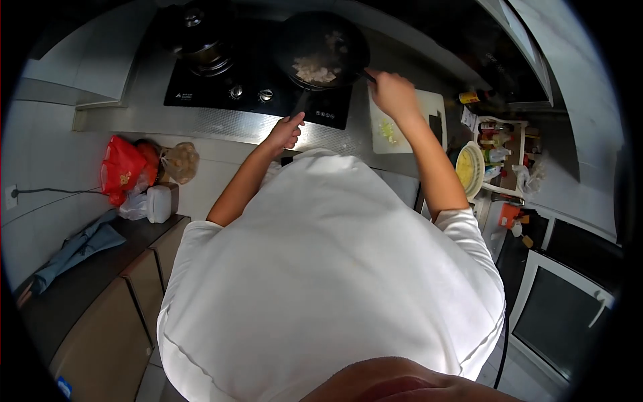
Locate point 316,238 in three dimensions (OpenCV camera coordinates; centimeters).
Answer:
(0.3, 5.3, 25.9)

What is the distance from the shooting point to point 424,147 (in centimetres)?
34.7

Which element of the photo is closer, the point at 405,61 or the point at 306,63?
the point at 306,63

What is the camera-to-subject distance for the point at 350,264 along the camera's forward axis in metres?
0.225

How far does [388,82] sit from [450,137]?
70.6 centimetres

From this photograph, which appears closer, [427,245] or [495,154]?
[427,245]

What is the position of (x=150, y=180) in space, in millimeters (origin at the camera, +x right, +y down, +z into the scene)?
(-1072, -111, 1034)

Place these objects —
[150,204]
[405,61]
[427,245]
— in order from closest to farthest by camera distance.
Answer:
[427,245] < [405,61] < [150,204]

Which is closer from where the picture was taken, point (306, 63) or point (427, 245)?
point (427, 245)

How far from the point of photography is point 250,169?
0.443m

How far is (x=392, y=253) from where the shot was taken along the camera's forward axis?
0.229m

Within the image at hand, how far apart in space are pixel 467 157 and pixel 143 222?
1.986 meters

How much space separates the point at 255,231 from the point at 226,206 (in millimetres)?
175

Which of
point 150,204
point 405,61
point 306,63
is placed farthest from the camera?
point 150,204

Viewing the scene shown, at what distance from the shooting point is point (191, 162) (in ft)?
4.102

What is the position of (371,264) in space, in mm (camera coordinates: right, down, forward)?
(65, 77, 222)

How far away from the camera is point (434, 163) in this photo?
0.346 metres

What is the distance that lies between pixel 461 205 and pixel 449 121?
0.695m

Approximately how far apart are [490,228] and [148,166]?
2195mm

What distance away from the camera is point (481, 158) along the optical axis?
758 millimetres

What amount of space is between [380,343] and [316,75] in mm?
677

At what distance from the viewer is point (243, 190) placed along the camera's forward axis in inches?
16.96

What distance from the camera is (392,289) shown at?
0.197m
